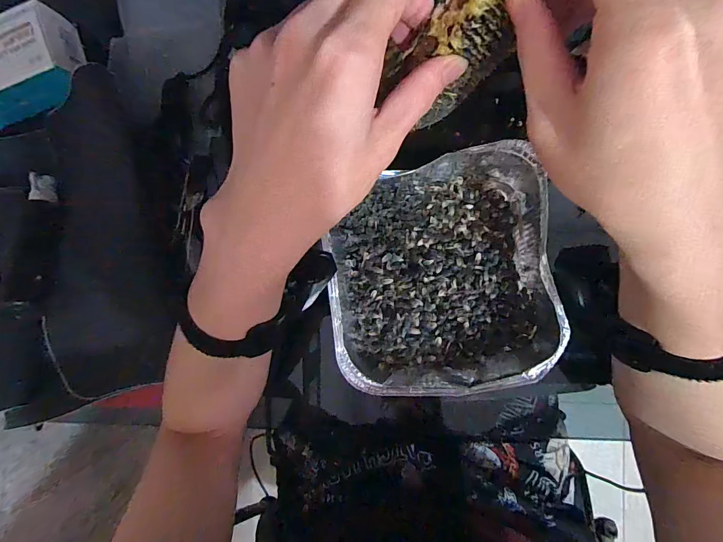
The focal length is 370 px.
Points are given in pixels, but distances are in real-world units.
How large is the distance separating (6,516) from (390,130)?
0.63 metres

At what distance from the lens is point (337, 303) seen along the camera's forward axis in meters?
0.33

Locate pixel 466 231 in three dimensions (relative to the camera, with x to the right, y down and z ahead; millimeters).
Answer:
(99, -38, 346)

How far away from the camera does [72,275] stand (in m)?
0.37

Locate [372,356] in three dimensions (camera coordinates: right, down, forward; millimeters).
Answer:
(10, 82, 351)

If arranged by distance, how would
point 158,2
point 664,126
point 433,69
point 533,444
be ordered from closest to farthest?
point 664,126 < point 433,69 < point 158,2 < point 533,444

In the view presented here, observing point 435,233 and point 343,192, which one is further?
point 435,233

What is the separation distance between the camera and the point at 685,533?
26.5 centimetres

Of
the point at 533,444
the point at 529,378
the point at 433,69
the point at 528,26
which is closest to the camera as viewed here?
the point at 528,26

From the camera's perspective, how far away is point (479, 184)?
1.147 ft

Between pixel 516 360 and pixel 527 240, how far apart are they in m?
0.11

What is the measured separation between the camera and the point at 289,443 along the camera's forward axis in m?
0.59

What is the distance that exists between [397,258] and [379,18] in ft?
0.72

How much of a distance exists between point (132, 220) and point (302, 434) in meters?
0.39

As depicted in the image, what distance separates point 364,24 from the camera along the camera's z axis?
14.7 cm

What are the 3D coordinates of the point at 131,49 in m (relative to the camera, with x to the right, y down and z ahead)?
(-0.235, -0.228, 0.377)

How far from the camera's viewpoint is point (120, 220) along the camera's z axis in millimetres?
412

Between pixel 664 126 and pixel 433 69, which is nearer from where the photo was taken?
pixel 664 126

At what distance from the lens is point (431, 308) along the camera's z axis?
34.4cm

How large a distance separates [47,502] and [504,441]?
2.026 feet

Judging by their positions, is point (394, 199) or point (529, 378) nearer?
point (529, 378)

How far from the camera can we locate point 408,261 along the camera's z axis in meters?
0.35

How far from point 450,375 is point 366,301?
0.10 meters
